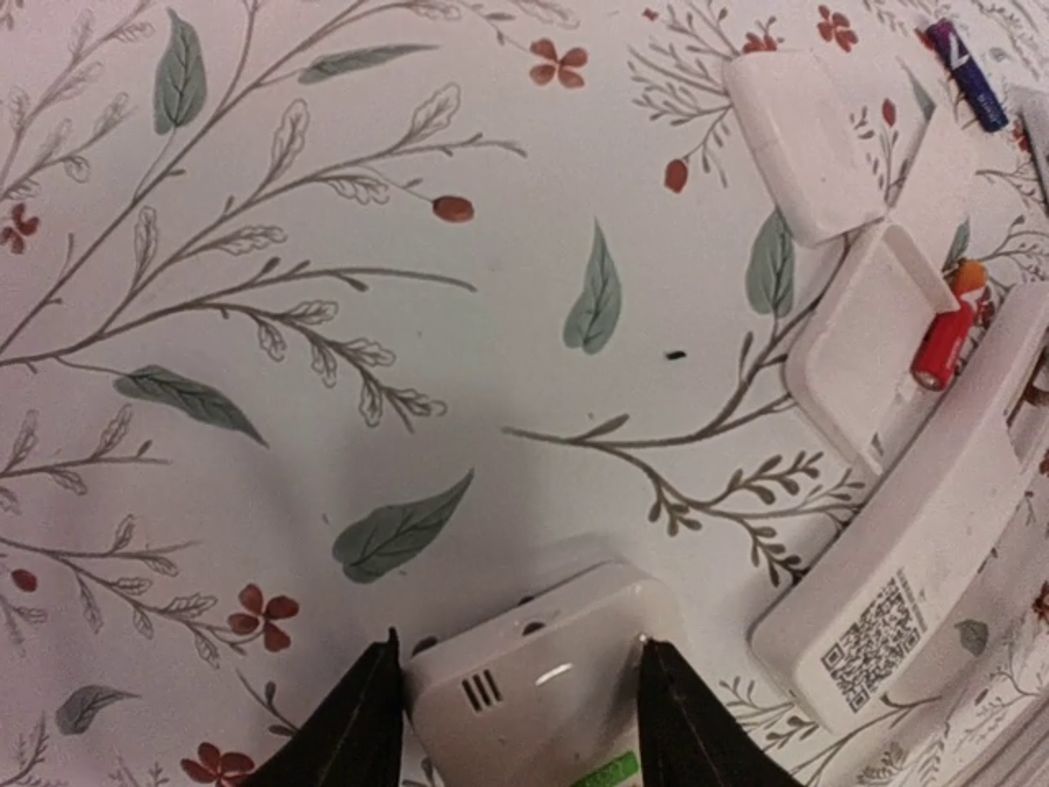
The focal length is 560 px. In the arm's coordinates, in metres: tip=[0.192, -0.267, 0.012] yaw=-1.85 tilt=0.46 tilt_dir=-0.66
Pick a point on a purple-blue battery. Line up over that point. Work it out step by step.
Purple-blue battery: pixel (953, 50)
Spot straight below the gripper: (521, 669)
Error right in the image ≈ 0.152 m
Error up in the image ≈ 0.166 m
Image right, in the arm's axes = (cos(yaw), sin(yaw)) = (cos(-1.85), sin(-1.85)) = (-0.276, -0.961)
Image up, in the arm's axes = (-sin(yaw), cos(yaw)) = (0.961, -0.276)
Move = error right · image right + error up · image up = 0.152 · (-0.276, -0.961) + 0.166 · (0.961, -0.276) = (0.118, -0.192) m
Target = tip + move = (0.192, -0.267) + (0.118, -0.192) = (0.310, -0.459) m
Length of the move = √(0.118² + (-0.192)²) = 0.225 m
Lined up already (within 0.02 m)? 0.225 ≥ 0.02, so no
